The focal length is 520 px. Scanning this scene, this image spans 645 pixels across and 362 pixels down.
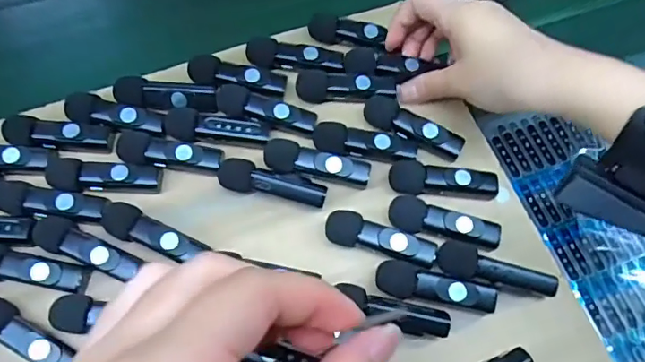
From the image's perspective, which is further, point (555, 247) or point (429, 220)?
point (555, 247)

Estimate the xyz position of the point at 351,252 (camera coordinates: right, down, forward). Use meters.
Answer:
(0.016, 0.040, 0.295)

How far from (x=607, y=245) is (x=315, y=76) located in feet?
0.69

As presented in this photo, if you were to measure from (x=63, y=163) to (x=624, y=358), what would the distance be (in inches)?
13.60

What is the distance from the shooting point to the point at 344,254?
294 mm

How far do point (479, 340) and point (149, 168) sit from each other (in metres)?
0.21

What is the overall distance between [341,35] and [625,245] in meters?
0.23

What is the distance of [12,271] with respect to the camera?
11.05 inches

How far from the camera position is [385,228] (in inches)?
11.51

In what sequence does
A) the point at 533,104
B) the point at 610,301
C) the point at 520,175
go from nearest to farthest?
the point at 533,104 < the point at 610,301 < the point at 520,175

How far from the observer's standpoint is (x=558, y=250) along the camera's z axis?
0.33 metres

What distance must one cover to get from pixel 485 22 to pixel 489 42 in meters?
0.01

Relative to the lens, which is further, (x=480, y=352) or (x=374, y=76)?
(x=374, y=76)

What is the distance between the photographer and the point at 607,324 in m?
0.31

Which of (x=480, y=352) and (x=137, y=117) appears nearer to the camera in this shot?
(x=480, y=352)

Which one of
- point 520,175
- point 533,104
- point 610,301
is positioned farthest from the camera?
point 520,175

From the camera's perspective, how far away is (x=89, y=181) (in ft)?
1.00

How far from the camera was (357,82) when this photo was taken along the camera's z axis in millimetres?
331

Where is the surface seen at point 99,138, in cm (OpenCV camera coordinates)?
(-13.5, -2.6, 31.6)

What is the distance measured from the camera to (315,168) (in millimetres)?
307

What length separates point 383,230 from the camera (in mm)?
292

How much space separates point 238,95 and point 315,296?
21.3 cm

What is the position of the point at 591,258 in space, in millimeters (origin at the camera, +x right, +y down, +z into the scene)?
(166, 48, 322)
